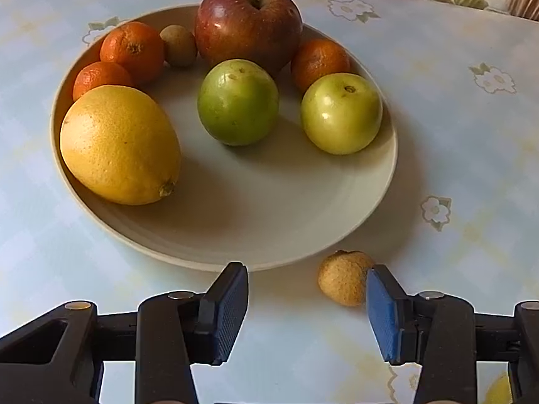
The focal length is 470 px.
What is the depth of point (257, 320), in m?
0.215
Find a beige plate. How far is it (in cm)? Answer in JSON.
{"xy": [267, 204], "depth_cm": 24.9}
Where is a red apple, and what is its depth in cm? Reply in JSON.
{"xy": [246, 20], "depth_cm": 26.0}
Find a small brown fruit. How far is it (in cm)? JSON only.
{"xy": [344, 269], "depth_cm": 21.5}
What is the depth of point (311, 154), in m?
0.276
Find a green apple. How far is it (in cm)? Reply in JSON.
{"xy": [340, 108], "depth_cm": 25.5}
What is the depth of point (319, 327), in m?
0.219
